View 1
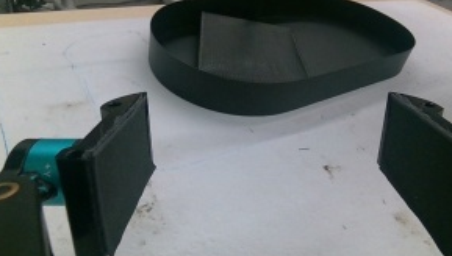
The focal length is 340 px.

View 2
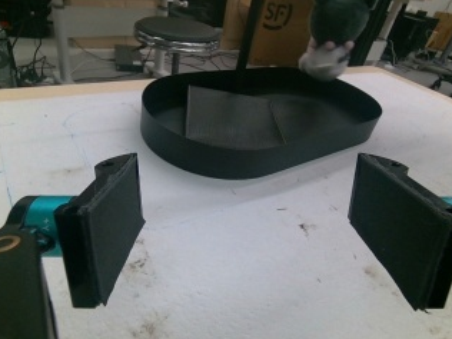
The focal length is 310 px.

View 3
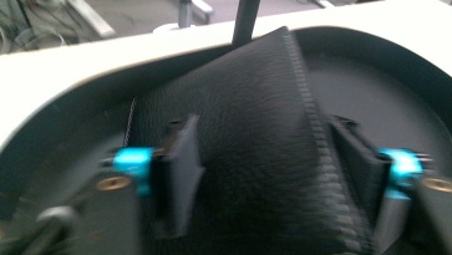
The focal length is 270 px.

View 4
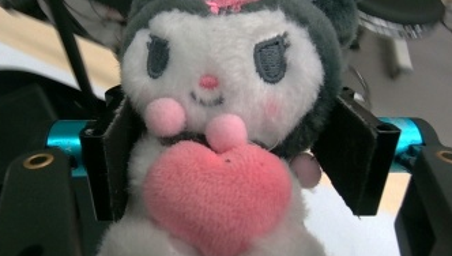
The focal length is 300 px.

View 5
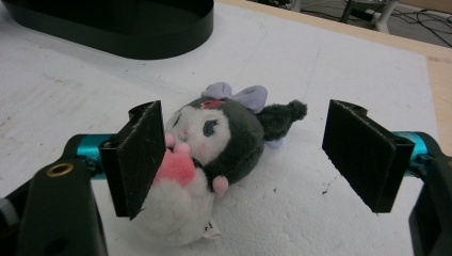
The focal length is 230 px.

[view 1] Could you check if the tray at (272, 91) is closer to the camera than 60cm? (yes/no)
yes
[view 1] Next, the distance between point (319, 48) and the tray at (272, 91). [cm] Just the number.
15.4
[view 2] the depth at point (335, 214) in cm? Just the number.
24.5
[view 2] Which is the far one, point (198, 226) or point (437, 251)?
point (198, 226)
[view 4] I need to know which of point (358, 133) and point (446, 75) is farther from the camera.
point (446, 75)
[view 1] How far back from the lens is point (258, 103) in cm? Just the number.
24.6
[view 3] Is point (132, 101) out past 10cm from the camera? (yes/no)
yes
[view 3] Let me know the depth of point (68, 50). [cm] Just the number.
21.5
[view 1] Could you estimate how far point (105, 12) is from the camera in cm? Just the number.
34.8
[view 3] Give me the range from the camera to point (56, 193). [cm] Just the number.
12.9
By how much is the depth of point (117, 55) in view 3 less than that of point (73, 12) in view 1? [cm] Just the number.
11.7
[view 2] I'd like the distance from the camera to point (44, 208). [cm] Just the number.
7.7
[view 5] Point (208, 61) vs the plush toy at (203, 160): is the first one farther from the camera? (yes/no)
yes
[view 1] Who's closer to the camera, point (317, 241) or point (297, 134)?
point (317, 241)
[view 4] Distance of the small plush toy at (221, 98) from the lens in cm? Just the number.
7.7
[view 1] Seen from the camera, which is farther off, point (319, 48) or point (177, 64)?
point (319, 48)
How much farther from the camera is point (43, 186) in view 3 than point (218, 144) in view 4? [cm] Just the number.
5.4
